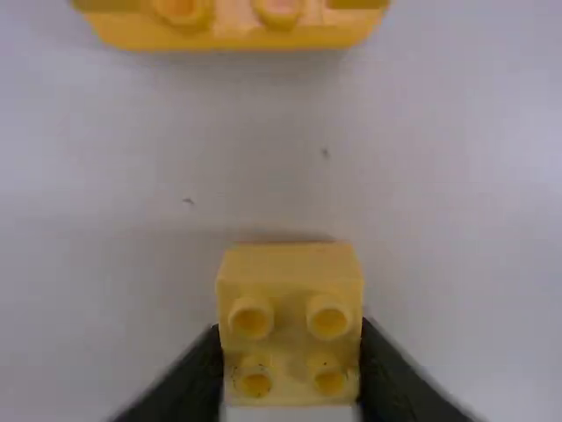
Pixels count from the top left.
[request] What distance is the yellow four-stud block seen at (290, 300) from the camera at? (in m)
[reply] 0.074 meters
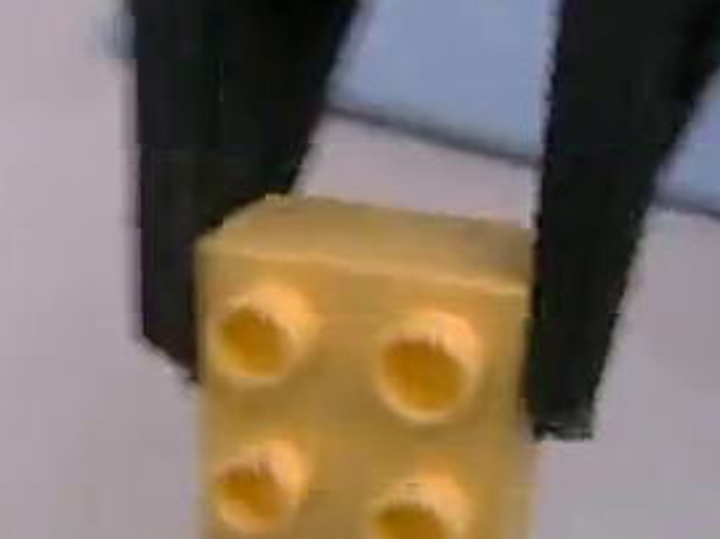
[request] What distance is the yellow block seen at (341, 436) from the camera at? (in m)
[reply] 0.096 meters
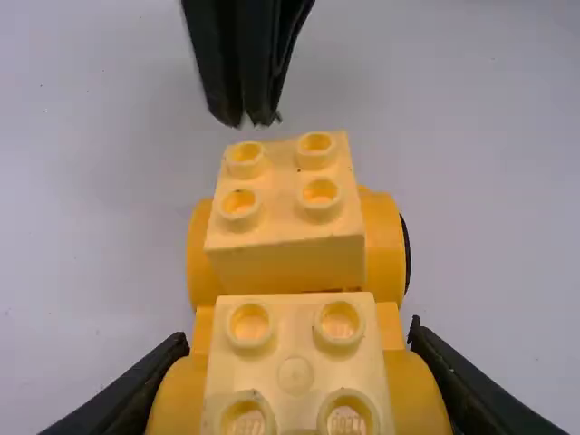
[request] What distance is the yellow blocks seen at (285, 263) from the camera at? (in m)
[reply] 0.071 meters
